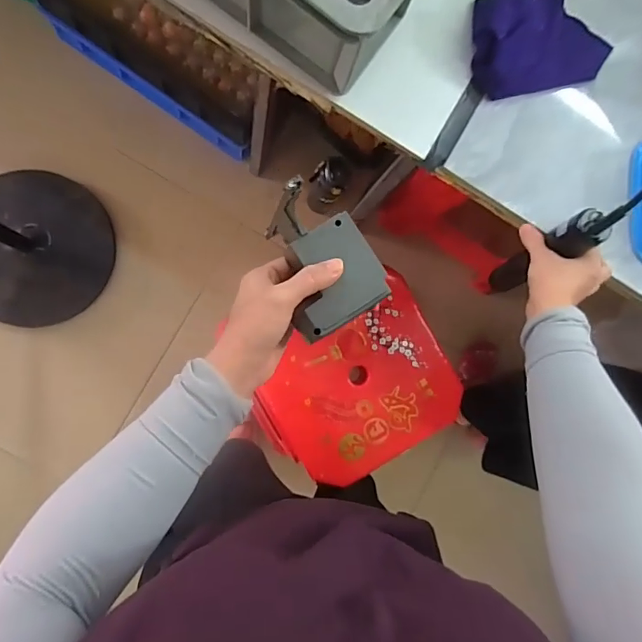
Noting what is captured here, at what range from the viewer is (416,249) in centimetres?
124.9

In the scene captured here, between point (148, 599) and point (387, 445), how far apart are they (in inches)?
23.04

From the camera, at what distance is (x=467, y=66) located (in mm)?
520

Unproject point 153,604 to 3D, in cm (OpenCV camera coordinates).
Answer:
(-7.7, 13.0, 21.8)

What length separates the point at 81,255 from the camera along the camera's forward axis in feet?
3.735

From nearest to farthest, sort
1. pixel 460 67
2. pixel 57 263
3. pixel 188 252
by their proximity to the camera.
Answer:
pixel 460 67 < pixel 57 263 < pixel 188 252

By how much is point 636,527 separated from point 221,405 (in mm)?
291

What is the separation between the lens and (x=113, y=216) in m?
1.200

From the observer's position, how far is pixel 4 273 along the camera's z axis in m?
1.099

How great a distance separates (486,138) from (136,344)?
3.270 feet

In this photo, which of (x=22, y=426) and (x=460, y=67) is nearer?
(x=460, y=67)

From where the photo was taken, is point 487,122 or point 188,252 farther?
point 188,252

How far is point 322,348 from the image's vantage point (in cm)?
75.7

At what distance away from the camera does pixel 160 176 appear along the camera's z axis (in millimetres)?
1199

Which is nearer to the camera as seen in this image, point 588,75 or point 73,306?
point 588,75

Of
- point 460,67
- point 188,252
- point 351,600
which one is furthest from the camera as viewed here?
point 188,252

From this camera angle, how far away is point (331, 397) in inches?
30.11

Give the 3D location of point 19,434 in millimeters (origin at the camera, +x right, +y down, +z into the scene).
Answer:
(-736, 275, 1133)

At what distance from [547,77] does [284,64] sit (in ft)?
0.964

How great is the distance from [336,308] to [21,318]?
3.495 ft

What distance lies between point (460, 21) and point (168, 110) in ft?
2.861

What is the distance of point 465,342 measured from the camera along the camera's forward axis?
1284 mm

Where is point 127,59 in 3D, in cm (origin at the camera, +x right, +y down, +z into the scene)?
(-43.4, -58.7, 102.4)
